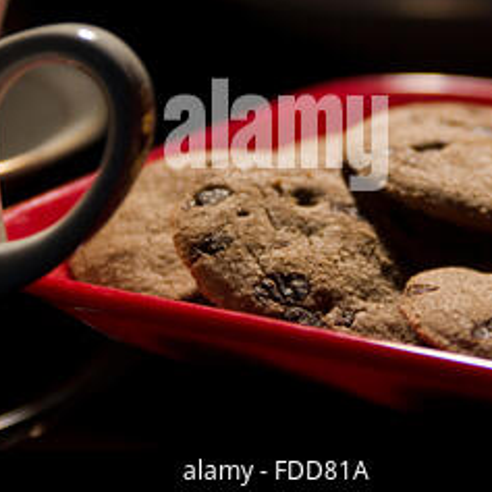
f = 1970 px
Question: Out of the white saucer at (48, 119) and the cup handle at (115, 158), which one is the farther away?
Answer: Ranking the white saucer at (48, 119) and the cup handle at (115, 158) by depth, the farther comes out as the white saucer.

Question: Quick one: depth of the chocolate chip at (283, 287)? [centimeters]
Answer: The camera is separated from the chocolate chip at (283, 287) by 33.9 centimeters.

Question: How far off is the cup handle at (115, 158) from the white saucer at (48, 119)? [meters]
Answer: Taking depth into account, the white saucer at (48, 119) and the cup handle at (115, 158) are 0.112 meters apart.

